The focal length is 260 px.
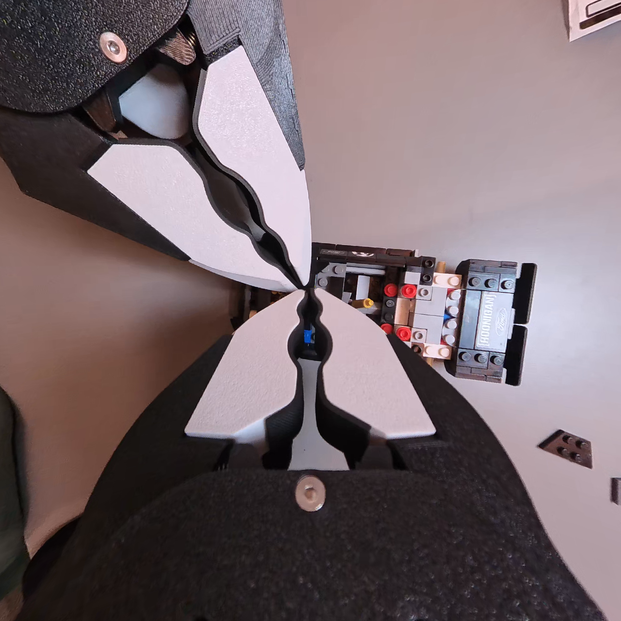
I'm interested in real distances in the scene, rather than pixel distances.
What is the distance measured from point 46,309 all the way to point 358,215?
0.24m

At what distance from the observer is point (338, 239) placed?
0.17 meters

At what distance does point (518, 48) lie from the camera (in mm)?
157

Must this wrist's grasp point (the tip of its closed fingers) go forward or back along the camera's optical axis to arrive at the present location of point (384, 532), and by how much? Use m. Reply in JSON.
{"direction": "back", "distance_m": 0.100}

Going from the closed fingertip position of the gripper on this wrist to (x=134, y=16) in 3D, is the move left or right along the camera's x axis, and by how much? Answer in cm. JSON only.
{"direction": "left", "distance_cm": 4.6}

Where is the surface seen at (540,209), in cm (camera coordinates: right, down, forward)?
(14.2, -6.2, 16.1)

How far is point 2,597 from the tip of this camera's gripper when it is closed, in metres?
0.37

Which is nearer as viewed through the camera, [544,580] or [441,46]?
[544,580]

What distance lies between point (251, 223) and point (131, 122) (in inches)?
3.43

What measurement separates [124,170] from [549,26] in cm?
24.8

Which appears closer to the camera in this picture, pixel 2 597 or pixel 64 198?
pixel 64 198

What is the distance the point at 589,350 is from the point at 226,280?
23.7cm

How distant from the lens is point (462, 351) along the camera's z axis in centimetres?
14.2

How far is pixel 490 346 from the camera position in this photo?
0.14 metres

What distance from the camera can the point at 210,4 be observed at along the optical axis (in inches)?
2.92

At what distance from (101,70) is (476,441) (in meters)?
0.14

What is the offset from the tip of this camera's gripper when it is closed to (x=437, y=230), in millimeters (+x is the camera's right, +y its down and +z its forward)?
(82, -43, 23)

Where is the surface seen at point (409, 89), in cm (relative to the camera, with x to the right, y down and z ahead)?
(6.3, -13.9, 16.4)

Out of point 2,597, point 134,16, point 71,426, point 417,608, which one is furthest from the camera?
point 2,597

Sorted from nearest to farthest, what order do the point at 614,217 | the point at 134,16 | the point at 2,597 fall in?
1. the point at 134,16
2. the point at 614,217
3. the point at 2,597

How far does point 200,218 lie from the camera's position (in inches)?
3.96

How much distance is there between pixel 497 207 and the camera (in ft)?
0.54

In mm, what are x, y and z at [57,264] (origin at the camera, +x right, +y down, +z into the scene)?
(-187, -34, 192)

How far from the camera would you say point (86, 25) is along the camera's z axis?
2.60 inches

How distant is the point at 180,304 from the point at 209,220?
0.10 metres

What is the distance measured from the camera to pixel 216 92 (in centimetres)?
8.4
